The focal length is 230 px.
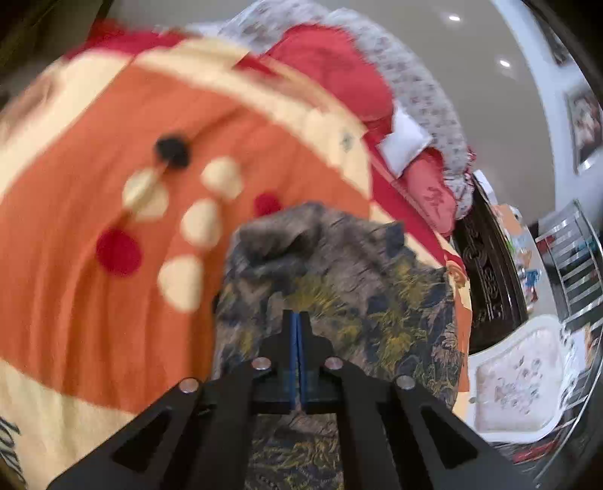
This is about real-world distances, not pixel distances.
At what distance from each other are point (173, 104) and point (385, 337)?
0.310 m

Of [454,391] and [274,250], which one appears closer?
[274,250]

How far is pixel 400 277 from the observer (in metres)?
0.246

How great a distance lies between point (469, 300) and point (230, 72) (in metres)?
0.803

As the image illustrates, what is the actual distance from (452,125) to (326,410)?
1075 millimetres

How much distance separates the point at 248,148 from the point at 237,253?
0.094 m

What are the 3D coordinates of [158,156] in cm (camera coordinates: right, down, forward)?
(-9.0, -6.8, 12.6)

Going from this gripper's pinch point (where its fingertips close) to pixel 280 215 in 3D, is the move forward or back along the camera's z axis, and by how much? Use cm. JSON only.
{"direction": "forward", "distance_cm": 3.0}

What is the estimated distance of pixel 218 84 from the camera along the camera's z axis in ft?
0.565

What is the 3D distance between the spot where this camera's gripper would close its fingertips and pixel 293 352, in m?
0.043

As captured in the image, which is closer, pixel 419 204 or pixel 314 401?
pixel 314 401

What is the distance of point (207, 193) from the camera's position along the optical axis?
14.6 cm

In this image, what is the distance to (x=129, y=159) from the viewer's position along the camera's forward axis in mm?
114

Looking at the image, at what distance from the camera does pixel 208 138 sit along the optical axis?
0.155 meters

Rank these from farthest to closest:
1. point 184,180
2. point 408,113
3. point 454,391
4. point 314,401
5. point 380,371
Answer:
point 408,113, point 454,391, point 380,371, point 184,180, point 314,401

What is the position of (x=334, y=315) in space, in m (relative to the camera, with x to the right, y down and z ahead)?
(0.038, 0.052, 0.201)

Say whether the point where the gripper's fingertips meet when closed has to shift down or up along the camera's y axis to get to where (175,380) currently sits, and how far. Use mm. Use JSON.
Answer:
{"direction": "down", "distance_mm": 34}

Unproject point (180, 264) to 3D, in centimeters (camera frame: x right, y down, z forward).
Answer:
(-6.6, 0.4, 12.6)

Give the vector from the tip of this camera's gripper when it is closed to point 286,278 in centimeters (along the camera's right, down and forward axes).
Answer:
(-0.4, -2.0, 3.3)

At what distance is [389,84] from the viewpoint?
0.581m

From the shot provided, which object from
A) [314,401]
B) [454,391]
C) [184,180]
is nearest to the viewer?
[314,401]

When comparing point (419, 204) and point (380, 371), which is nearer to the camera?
point (380, 371)

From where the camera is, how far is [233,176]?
0.535 ft

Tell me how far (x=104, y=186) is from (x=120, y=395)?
122mm

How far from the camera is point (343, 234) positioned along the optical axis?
19.0 cm

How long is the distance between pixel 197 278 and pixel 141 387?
0.245 feet

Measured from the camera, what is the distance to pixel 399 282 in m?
0.247
